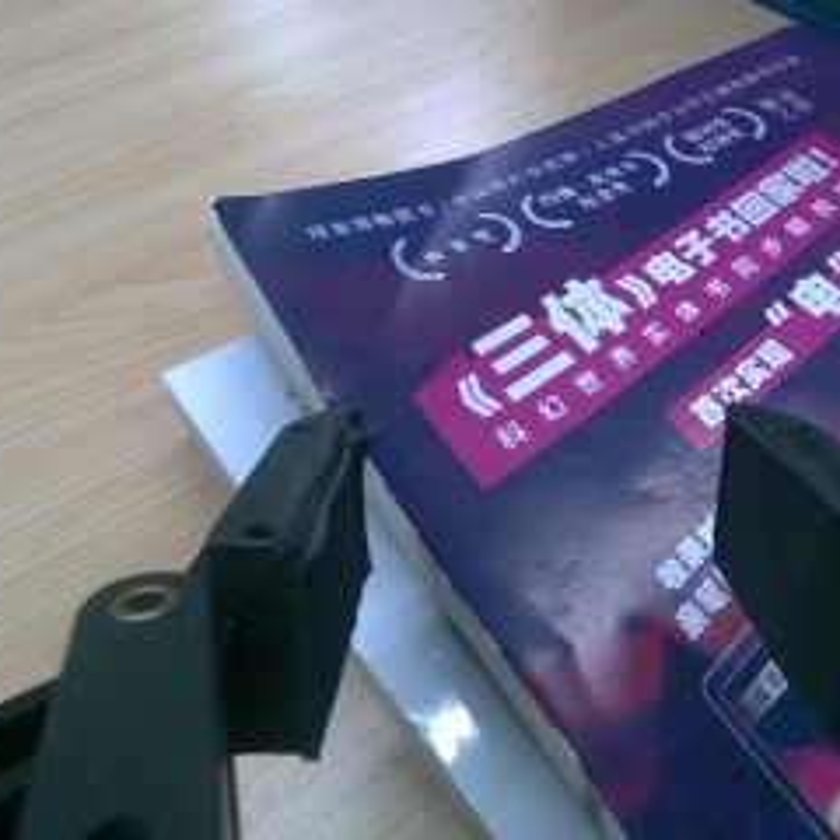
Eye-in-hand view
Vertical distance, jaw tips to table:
5.1 cm
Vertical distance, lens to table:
14.7 cm
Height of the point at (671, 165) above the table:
3.0 cm
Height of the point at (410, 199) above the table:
3.5 cm
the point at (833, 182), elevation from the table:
3.0 cm
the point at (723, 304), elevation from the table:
2.9 cm
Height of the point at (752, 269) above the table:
2.9 cm
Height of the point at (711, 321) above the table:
2.9 cm
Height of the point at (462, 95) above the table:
0.0 cm
